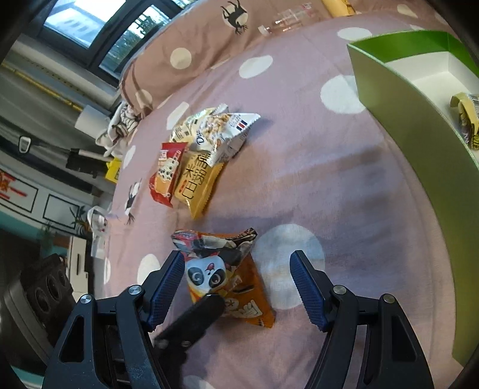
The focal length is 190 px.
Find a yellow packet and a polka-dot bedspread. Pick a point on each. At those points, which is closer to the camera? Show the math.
Yellow packet: pixel (193, 189), depth ≈ 19.7 cm
Polka-dot bedspread: pixel (318, 177), depth ≈ 14.8 cm
Comparison: 14.8 < 19.7
Closer: polka-dot bedspread
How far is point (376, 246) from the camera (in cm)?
10.3
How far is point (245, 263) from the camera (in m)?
0.148
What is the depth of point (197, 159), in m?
0.206
